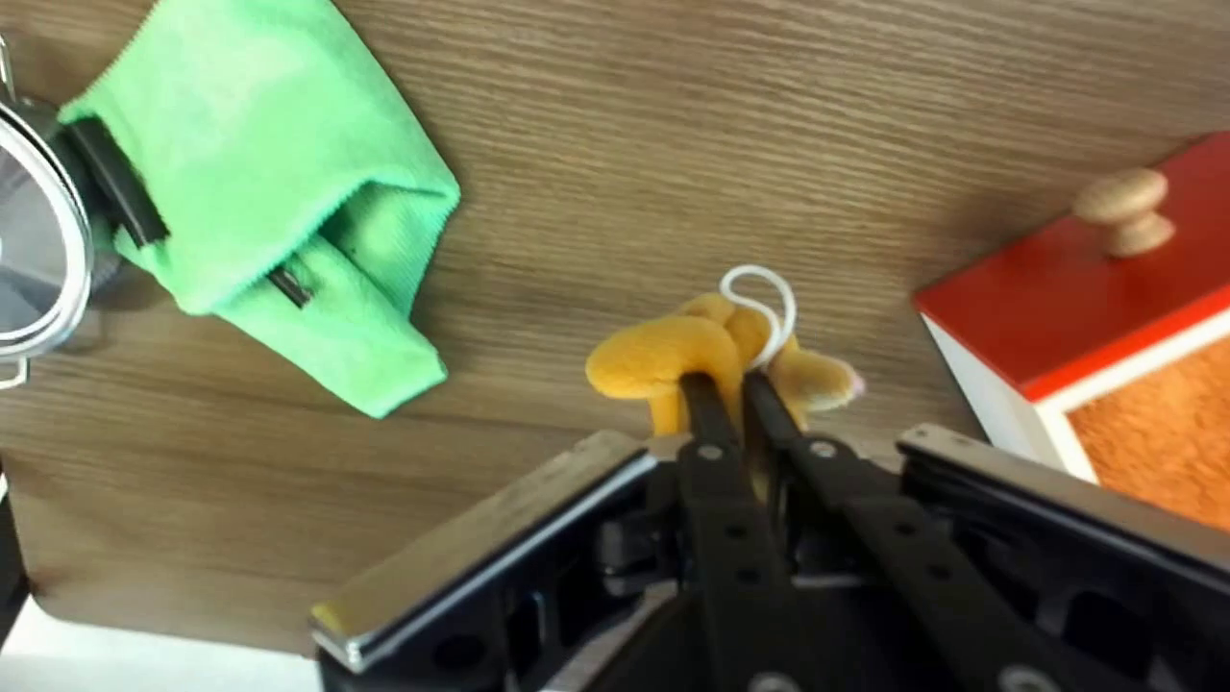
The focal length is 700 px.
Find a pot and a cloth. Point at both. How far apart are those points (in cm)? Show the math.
Pot: pixel (38, 241), depth ≈ 26.2 cm
Cloth: pixel (251, 163), depth ≈ 25.3 cm
Difference in the image plane ≈ 8.7 cm
Depth difference = 26.2 − 25.3 = 0.9 cm
Total distance = √(difference in the image plane² + depth difference²) = √(8.7² + 0.9²) = 8.7 cm
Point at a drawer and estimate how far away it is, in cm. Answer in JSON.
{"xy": [1038, 298], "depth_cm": 23.0}
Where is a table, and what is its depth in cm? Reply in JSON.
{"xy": [577, 173], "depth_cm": 26.1}
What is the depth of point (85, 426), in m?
0.32
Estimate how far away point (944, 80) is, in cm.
24.1
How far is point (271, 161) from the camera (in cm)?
25.2
